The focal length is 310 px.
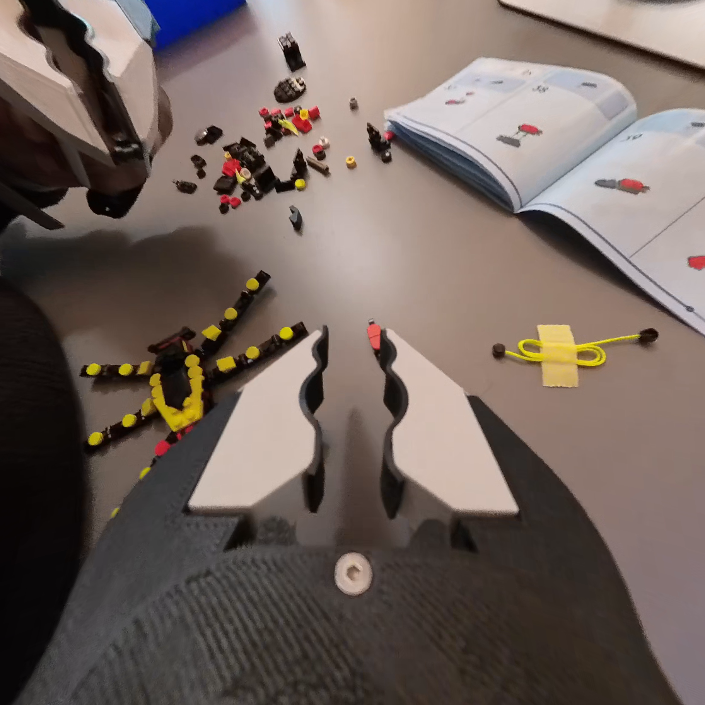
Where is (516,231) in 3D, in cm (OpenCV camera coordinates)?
(10.2, -7.4, 19.3)

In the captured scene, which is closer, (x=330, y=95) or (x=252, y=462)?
(x=252, y=462)

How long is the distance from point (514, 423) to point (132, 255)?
0.311 m

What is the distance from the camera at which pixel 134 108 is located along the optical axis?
0.406 feet

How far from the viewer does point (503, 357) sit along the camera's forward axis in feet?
0.543

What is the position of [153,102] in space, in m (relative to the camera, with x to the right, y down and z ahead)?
(-0.082, -0.103, 0.132)

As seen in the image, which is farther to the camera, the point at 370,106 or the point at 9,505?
the point at 370,106

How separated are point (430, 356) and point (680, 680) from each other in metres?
0.152

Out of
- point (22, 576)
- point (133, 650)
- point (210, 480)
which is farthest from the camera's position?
point (22, 576)

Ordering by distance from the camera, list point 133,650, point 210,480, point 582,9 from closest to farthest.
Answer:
point 133,650 → point 210,480 → point 582,9

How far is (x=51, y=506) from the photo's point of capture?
0.561 ft

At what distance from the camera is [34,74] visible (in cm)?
11.5

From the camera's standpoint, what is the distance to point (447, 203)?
0.214 meters

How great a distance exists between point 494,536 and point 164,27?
0.603 metres

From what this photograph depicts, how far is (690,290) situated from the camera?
0.154 meters

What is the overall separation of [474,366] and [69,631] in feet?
0.544

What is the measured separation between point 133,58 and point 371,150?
163 millimetres

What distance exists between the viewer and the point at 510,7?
0.280 m

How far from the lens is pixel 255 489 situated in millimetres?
66

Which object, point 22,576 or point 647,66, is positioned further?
point 647,66

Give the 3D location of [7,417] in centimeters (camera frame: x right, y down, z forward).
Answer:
(-18.8, 3.6, 17.2)

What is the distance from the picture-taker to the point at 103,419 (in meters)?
0.208

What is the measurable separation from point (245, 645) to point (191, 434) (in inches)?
1.96
